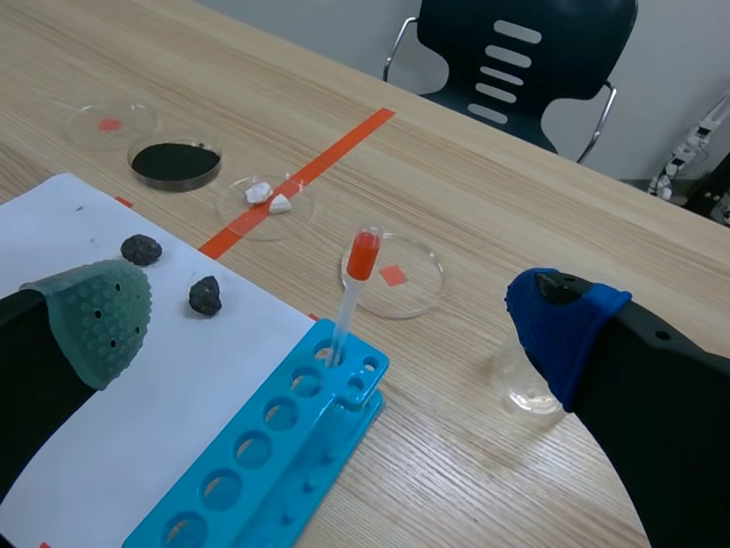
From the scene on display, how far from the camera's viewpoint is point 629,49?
1.377m

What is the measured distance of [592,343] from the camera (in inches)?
3.39

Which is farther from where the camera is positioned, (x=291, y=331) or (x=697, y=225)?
(x=697, y=225)

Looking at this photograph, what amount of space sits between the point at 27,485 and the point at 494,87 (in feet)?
3.695

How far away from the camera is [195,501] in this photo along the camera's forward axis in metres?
0.201

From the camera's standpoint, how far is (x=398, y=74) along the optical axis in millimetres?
1672

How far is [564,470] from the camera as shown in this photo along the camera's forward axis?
0.298 meters

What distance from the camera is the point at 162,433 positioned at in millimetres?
277

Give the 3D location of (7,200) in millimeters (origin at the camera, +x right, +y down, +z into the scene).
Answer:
(-315, -62, 380)

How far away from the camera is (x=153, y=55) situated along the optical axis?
56.7 cm

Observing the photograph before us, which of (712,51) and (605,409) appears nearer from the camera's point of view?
(605,409)

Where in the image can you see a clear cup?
[522,387]

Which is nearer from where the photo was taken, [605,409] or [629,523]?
[605,409]

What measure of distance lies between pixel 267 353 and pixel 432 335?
128 millimetres

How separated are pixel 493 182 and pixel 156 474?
41.3cm

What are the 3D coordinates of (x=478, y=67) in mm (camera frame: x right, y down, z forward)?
(254, -487, 1061)

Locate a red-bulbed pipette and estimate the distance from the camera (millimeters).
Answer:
[351, 291], 218 millimeters

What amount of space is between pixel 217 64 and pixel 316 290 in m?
0.386

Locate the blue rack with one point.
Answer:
(307, 458)

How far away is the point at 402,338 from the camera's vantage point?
348 mm
